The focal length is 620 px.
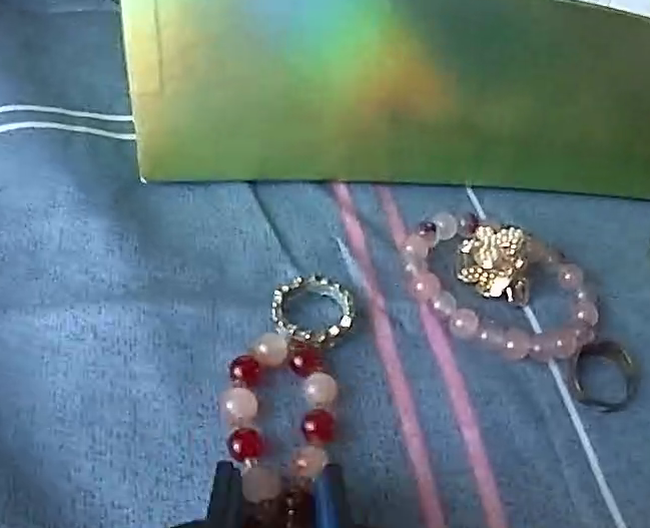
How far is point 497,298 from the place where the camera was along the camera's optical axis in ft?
0.568

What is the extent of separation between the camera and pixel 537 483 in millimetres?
132

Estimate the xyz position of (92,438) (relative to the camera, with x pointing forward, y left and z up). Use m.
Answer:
(0.129, 0.053, -0.039)

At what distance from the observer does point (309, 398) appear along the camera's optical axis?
0.143 metres

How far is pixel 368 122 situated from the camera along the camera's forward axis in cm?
18.6

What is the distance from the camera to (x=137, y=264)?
169mm

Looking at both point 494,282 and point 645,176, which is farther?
point 645,176

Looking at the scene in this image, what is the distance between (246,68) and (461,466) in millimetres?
120

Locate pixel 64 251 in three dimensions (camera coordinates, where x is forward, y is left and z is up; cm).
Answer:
(17.0, 7.6, 0.5)

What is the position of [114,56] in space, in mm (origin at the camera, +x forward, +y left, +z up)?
(258, 93, 96)

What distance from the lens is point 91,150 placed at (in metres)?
0.205

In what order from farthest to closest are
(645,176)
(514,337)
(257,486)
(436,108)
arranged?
1. (645,176)
2. (436,108)
3. (514,337)
4. (257,486)

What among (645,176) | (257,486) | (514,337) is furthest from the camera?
(645,176)

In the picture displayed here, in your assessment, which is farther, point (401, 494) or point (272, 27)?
point (272, 27)

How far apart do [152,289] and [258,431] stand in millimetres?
52

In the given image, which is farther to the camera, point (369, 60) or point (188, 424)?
point (369, 60)

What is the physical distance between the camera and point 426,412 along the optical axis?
144 mm

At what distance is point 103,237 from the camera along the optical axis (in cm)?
17.5

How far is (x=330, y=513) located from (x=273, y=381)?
52 millimetres

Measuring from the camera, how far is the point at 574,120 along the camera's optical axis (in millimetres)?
188

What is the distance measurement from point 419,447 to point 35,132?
177 millimetres

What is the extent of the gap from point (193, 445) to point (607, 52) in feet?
0.535

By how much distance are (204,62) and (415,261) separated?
3.23 inches
